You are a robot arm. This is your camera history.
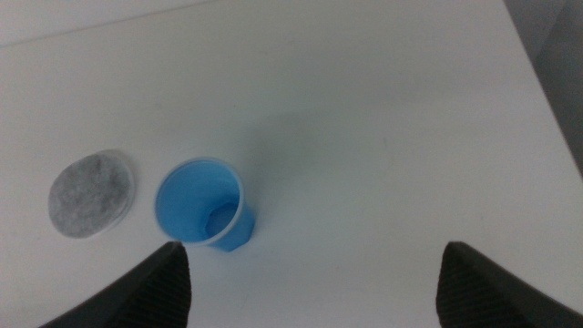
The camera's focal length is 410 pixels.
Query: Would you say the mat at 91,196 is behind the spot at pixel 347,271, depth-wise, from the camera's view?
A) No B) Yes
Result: B) Yes
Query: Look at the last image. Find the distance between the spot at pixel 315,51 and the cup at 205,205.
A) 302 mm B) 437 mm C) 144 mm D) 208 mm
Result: D) 208 mm
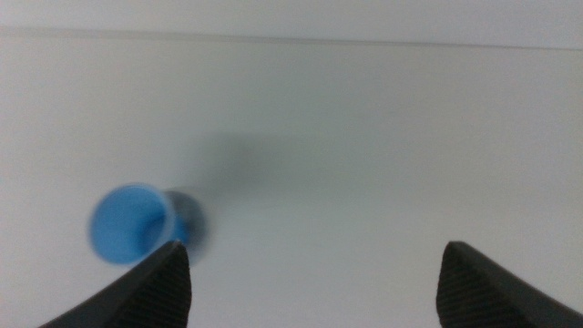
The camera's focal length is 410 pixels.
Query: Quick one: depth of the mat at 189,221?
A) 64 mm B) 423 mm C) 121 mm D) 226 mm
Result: B) 423 mm
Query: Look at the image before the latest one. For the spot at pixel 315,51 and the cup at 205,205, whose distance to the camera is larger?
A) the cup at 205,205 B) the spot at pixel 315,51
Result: B) the spot at pixel 315,51
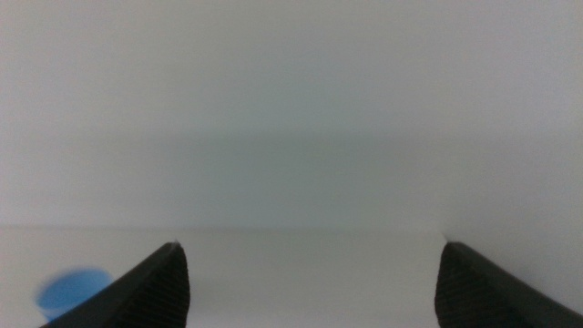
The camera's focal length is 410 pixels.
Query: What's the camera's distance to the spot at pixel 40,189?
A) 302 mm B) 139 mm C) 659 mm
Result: C) 659 mm
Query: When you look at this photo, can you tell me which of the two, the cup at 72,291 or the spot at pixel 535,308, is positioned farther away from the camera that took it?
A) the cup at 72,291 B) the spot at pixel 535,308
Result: A) the cup at 72,291
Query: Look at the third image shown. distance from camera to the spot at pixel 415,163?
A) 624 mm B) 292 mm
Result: A) 624 mm
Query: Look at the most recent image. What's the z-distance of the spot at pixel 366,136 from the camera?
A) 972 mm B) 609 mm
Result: B) 609 mm
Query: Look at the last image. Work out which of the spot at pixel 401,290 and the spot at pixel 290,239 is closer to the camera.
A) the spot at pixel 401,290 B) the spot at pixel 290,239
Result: A) the spot at pixel 401,290
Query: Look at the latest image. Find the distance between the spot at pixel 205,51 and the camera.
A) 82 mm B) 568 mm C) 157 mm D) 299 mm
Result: B) 568 mm
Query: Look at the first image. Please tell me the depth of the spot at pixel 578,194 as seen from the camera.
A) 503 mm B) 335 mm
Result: B) 335 mm
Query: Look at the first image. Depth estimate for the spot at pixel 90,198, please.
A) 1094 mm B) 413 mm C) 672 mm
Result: B) 413 mm
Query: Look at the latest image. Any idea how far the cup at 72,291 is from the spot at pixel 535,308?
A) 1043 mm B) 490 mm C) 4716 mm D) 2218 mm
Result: B) 490 mm
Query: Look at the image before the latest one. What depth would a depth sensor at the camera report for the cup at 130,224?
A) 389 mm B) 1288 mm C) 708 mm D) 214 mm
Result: A) 389 mm
